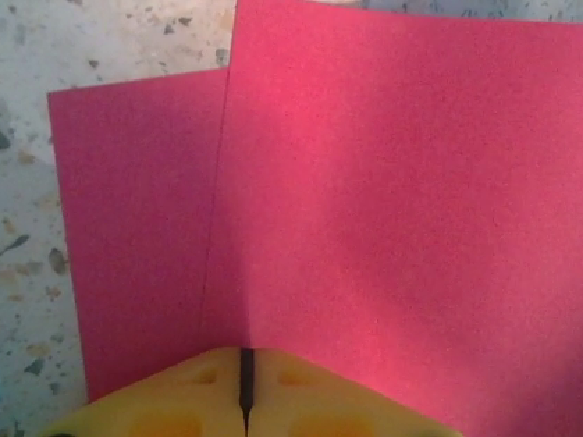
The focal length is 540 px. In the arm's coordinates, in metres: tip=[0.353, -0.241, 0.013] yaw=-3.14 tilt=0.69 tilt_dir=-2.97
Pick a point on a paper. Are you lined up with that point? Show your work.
Paper: at (415, 220)
Where the gripper would land if lowered straight down: (239, 368)
Offset right in the picture ≈ 0.032 m
Offset up in the picture ≈ 0.023 m
Picture right, in the arm's axes = (cos(yaw), sin(yaw)) = (cos(-3.14), sin(-3.14)) = (-1.000, -0.002)
Picture up, in the arm's axes = (-sin(yaw), cos(yaw)) = (0.002, -1.000)
Move = offset right × picture right + offset up × picture up = 0.032 × (-1.000, -0.002) + 0.023 × (0.002, -1.000) = (-0.032, -0.023) m
Goal = tip + move = (0.353, -0.241) + (-0.032, -0.023) = (0.321, -0.264) m
Distance to move = √((-0.032)² + (-0.023)²) = 0.039 m
Lined up (within 0.02 m)? 0.039 ≥ 0.02, so no
